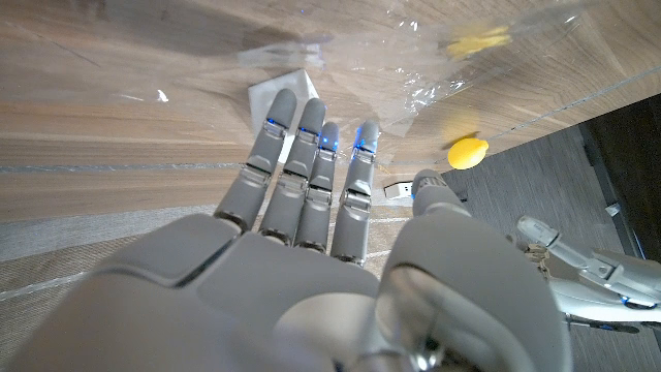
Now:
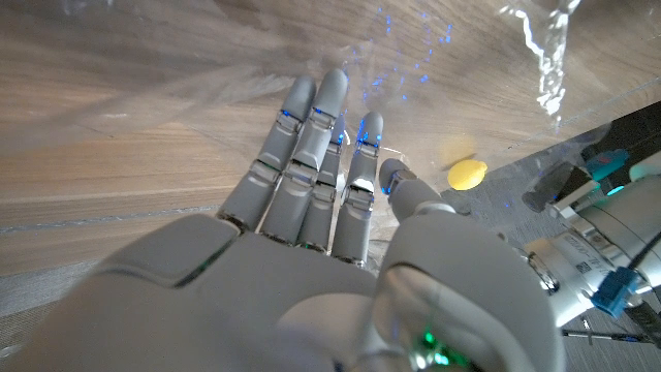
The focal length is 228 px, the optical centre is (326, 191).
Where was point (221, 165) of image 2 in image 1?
[216, 116]
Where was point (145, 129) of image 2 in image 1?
[133, 61]
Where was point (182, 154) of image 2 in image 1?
[174, 97]
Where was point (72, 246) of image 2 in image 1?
[65, 196]
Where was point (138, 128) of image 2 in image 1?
[127, 59]
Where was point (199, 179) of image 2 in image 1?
[194, 130]
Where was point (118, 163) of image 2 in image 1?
[107, 101]
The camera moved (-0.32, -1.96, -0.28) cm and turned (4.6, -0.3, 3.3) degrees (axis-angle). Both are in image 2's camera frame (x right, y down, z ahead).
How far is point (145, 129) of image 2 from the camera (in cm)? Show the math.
In image 1: (133, 61)
Lens distortion: small, but non-square pixels can throw off triangulation
Depth by eye ≈ 16.1 cm
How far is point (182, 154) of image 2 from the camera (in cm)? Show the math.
In image 1: (174, 97)
Lens distortion: small, but non-square pixels can throw off triangulation
Depth by eye ≈ 20.1 cm
